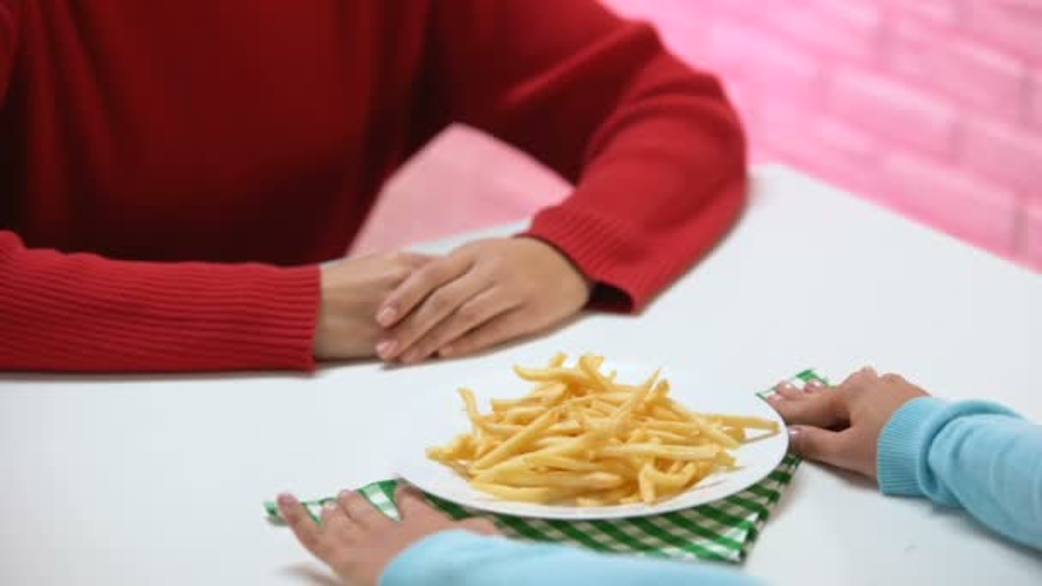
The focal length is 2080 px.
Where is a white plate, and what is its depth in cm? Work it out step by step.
Pixel: (504, 382)
Edge pixels: (395, 451), (785, 441)
Size in the image = sqrt((785 - 395)^2 + (451 - 441)^2) = 390 px
True size ≈ 25.7 cm
Distance from the camera = focal length * true size / size in the image = 2080 * 25.7 / 390 = 137.1 cm
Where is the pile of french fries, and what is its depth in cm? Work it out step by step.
Pixel: (592, 439)
Edge pixels: (427, 449), (777, 429)
Size in the image = sqrt((777 - 427)^2 + (449 - 429)^2) = 351 px
True size ≈ 22.0 cm
Distance from the camera = focal length * true size / size in the image = 2080 * 22.0 / 351 = 130.4 cm
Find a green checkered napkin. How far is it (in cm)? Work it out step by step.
Pixel: (629, 535)
Edge pixels: (275, 520), (768, 514)
Size in the image = sqrt((768 - 275)^2 + (520 - 514)^2) = 493 px
True size ≈ 30.1 cm
Distance from the camera = focal length * true size / size in the image = 2080 * 30.1 / 493 = 127.0 cm
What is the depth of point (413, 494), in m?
1.299
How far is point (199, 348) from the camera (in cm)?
150.0
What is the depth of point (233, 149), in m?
1.854
